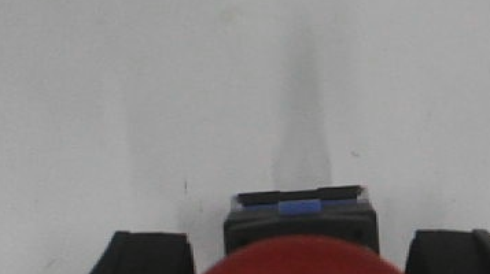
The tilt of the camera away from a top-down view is 5°.
